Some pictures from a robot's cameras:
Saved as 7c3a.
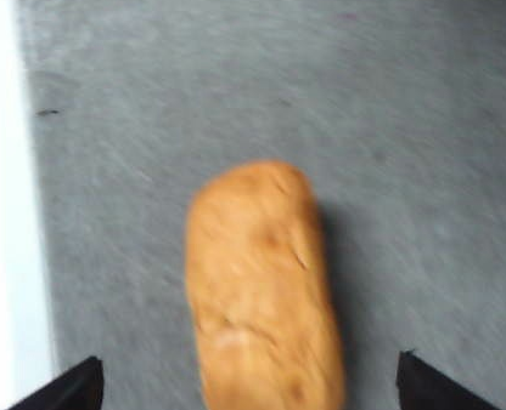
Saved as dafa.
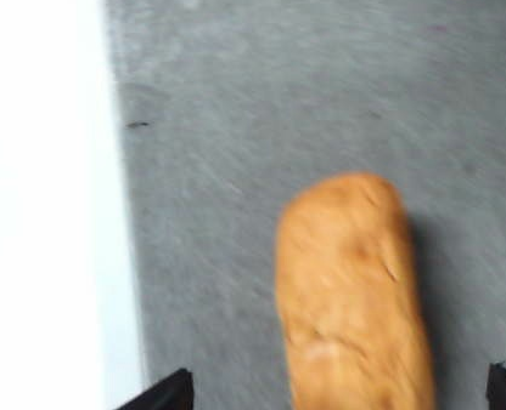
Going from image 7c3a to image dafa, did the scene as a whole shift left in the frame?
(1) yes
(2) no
2
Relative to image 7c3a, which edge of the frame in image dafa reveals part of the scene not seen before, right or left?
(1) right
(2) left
2
